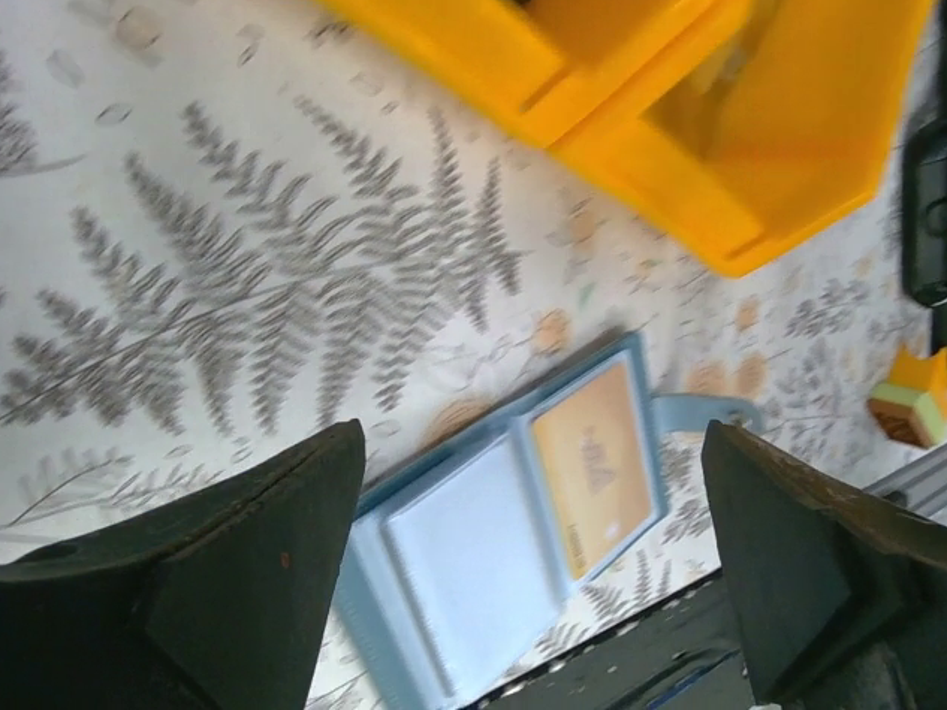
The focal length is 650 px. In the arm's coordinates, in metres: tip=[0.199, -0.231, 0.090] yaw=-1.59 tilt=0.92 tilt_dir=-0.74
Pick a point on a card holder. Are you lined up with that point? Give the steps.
Card holder: at (509, 514)
Going straight down, the gripper lands at: (373, 371)
Gap right in the picture ≈ 0.044 m
Gap up in the picture ≈ -0.061 m
Picture right, in the arm's axes = (cos(yaw), sin(yaw)) = (cos(-1.59), sin(-1.59)) = (-0.019, -1.000)
Picture up, in the arm's axes = (-sin(yaw), cos(yaw)) = (1.000, -0.019)
Move = gap right × picture right + gap up × picture up = 0.044 × (-0.019, -1.000) + (-0.061) × (1.000, -0.019) = (-0.062, -0.043) m
Target = tip + move = (0.199, -0.231) + (-0.062, -0.043) = (0.137, -0.274) m
Distance to move = √((-0.062)² + (-0.043)²) = 0.075 m
Lined up (within 0.02 m)? 0.075 ≥ 0.02, so no
